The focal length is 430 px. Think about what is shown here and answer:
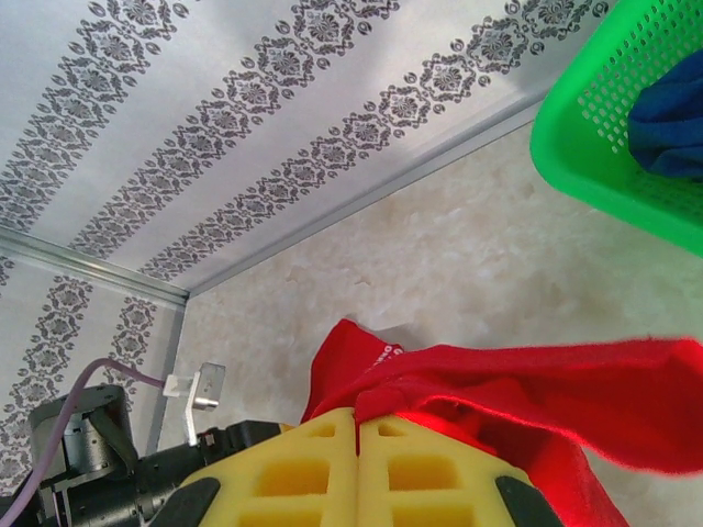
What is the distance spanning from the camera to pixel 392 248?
1.775ft

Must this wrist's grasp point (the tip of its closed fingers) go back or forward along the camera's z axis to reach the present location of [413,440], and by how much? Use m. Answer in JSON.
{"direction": "back", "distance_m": 0.019}

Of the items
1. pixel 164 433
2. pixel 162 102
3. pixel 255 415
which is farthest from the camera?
pixel 164 433

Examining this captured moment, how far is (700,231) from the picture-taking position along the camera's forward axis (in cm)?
23.4

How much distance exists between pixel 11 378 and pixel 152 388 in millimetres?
237

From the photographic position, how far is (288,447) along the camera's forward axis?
7.3 cm

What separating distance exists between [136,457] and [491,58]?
0.510 meters

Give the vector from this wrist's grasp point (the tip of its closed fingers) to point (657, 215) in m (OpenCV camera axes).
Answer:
(0.180, -0.066, 0.159)

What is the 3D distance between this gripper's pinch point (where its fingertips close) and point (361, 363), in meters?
0.399

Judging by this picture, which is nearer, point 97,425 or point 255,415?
point 97,425

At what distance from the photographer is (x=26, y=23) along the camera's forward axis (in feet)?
1.414

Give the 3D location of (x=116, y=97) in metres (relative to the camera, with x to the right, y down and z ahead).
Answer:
(-0.279, -0.203, 0.508)

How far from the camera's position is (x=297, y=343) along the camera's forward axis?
0.610 meters

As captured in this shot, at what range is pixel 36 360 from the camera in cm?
75.6

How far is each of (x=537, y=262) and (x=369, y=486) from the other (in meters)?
0.381

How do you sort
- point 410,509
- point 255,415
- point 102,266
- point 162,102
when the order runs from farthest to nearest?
point 102,266, point 255,415, point 162,102, point 410,509

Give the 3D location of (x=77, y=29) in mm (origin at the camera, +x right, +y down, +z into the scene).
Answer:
(-279, -243, 434)

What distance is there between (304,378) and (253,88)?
364 mm

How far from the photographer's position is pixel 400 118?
525 millimetres

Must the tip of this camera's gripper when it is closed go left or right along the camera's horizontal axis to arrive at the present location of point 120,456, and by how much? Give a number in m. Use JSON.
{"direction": "left", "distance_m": 0.190}

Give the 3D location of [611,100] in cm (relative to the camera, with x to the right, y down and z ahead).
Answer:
(20.7, -13.4, 34.1)

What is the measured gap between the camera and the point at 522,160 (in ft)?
1.482

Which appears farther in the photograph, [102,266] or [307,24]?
[102,266]

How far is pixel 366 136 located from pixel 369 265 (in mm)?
165

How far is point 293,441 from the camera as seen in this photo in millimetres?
75

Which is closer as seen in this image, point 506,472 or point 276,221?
point 506,472

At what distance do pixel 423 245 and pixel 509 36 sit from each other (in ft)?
0.759
